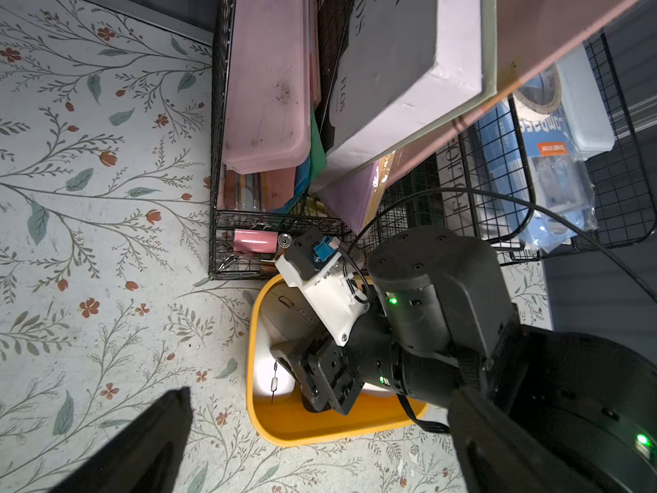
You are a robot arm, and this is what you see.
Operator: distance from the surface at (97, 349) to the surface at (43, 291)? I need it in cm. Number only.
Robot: 7.2
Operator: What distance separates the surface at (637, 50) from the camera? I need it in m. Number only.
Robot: 0.475
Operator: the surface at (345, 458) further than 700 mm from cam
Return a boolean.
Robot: False
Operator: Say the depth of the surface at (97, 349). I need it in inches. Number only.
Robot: 10.3
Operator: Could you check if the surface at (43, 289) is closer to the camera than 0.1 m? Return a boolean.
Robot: False
